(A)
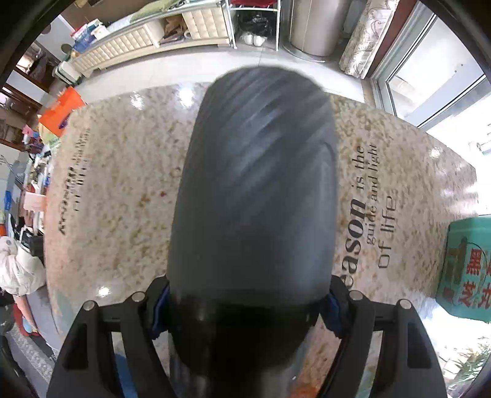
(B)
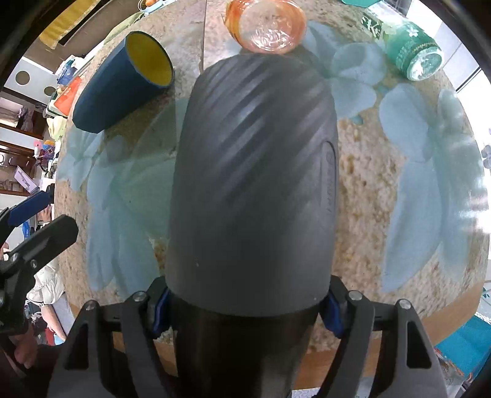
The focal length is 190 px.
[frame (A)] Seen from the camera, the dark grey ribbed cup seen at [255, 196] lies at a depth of 79 millimetres.
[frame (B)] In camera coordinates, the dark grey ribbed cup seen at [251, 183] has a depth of 70 millimetres.
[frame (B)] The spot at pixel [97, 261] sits 179 millimetres from the camera.
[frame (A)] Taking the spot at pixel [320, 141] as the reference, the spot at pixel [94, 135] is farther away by 115 millimetres.
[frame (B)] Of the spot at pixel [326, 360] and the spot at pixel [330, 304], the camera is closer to the spot at pixel [330, 304].
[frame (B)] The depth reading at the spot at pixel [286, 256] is 69 millimetres.
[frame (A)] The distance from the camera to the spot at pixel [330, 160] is 86 millimetres.
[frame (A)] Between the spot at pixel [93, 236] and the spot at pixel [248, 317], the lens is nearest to the spot at pixel [248, 317].
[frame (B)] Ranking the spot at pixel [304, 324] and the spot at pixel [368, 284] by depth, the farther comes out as the spot at pixel [368, 284].
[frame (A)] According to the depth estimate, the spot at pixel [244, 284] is 70 millimetres from the camera.
